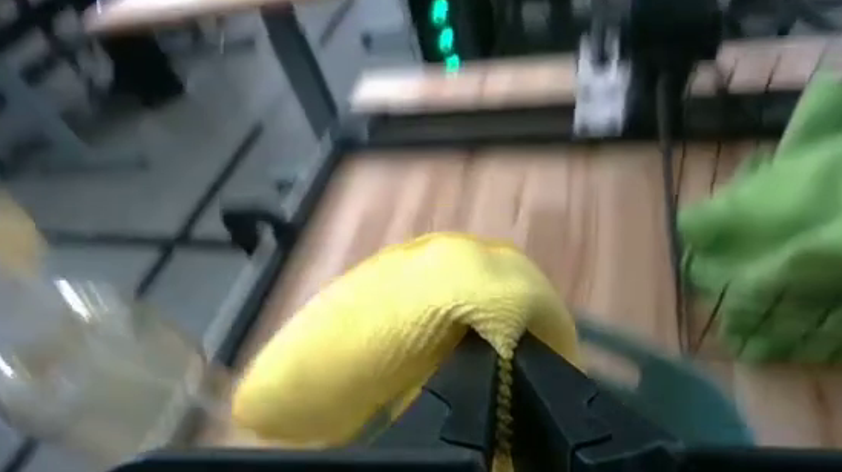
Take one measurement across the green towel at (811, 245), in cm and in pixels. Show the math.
Physical size ≈ 21.1 cm
Edges: (811, 81), (811, 360)
Size in the image = 360 − 81 = 279 px
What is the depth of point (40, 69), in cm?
308.3
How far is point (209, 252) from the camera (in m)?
2.028
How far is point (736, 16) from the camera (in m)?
0.414
